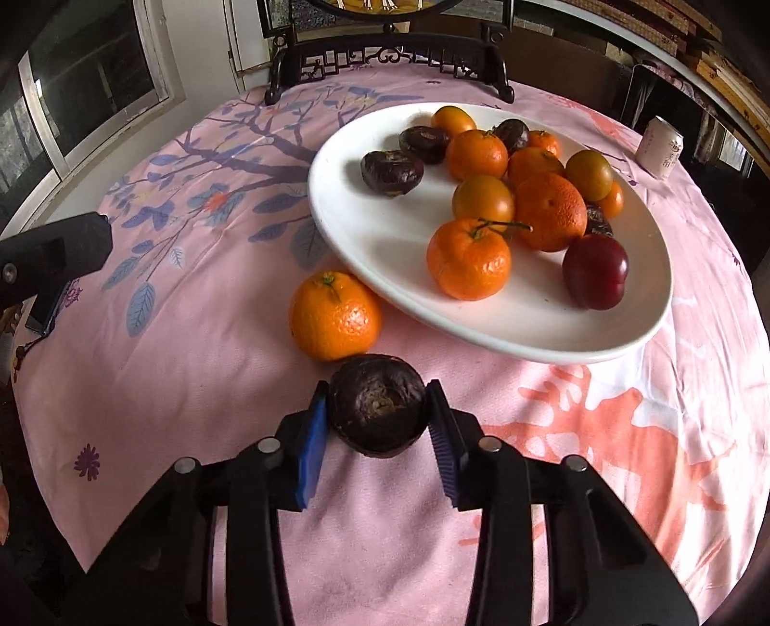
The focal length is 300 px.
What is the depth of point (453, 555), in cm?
8.9
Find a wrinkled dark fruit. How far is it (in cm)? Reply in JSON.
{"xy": [378, 402], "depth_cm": 10.5}
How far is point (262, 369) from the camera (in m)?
0.134
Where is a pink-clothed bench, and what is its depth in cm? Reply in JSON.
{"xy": [193, 366], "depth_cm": 13.5}
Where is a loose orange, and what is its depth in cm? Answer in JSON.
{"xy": [335, 316], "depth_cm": 11.2}
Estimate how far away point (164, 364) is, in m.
0.135
